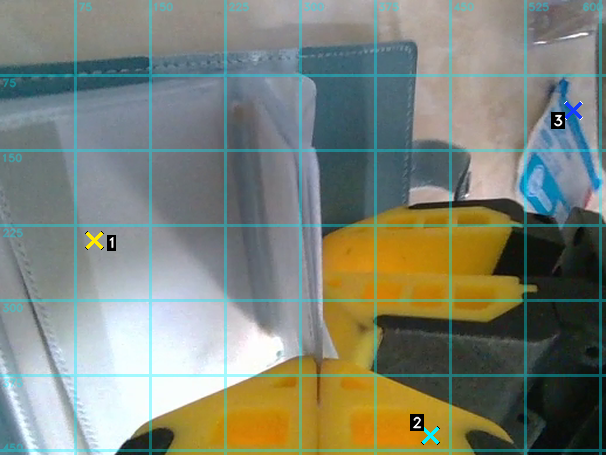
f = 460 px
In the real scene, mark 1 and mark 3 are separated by 13 inches, point to point.
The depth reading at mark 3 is 13 inches.
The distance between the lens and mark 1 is 4 inches.
